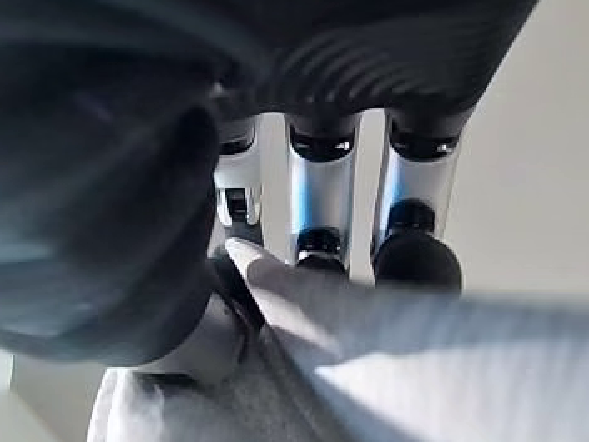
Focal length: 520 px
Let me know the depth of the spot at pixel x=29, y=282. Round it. 7 cm
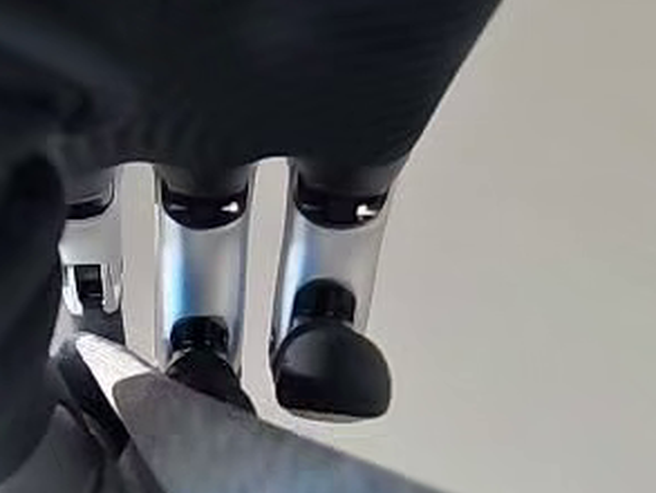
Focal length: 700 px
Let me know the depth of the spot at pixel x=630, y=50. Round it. 60 cm
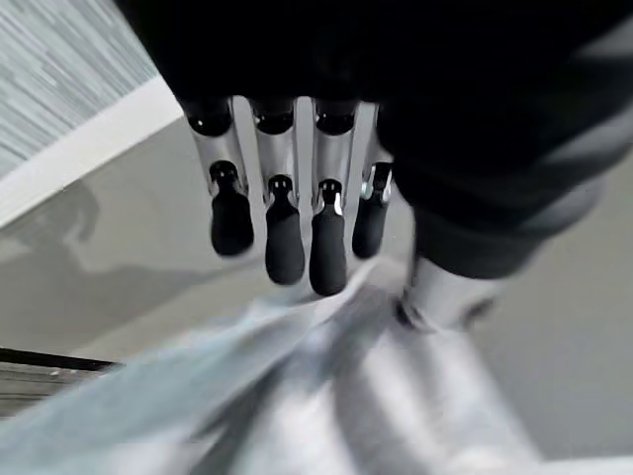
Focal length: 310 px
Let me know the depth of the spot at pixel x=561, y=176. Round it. 6 cm
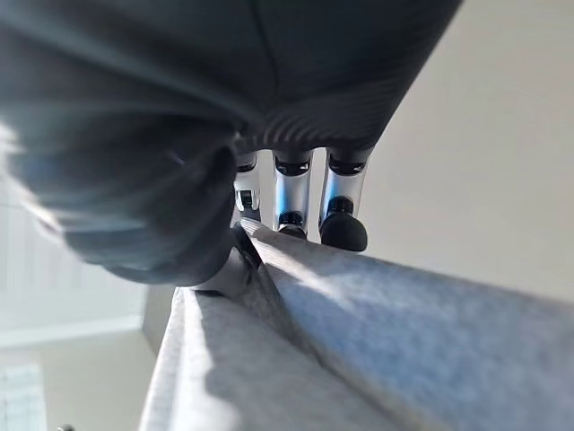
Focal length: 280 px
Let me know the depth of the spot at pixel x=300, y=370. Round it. 7 cm
